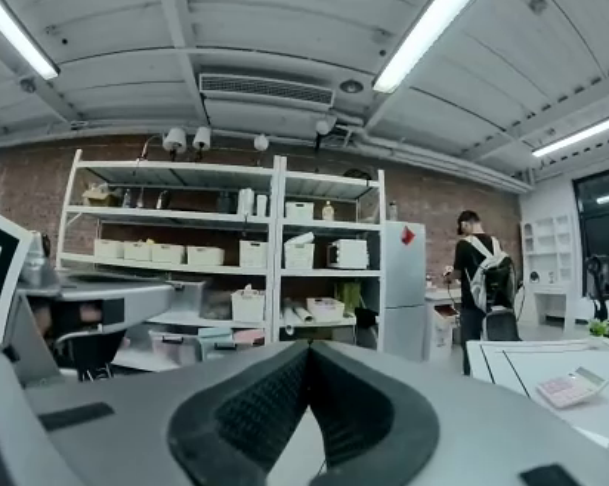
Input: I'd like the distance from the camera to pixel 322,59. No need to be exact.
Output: around 1.6 meters
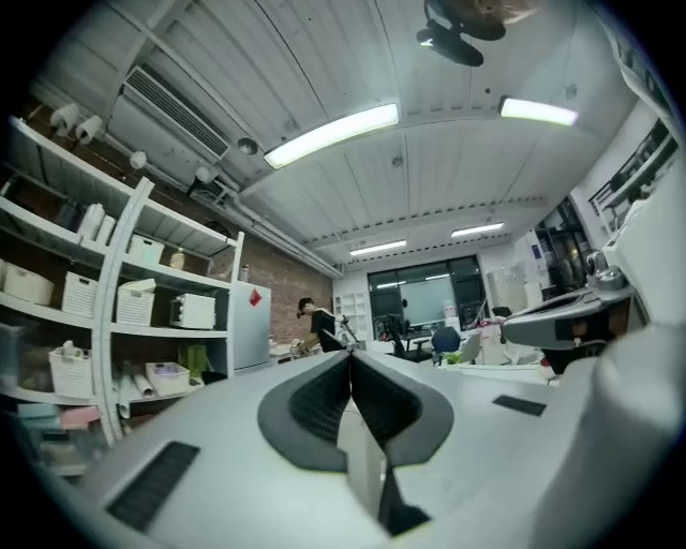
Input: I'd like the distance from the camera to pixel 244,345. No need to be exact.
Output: around 1.3 meters
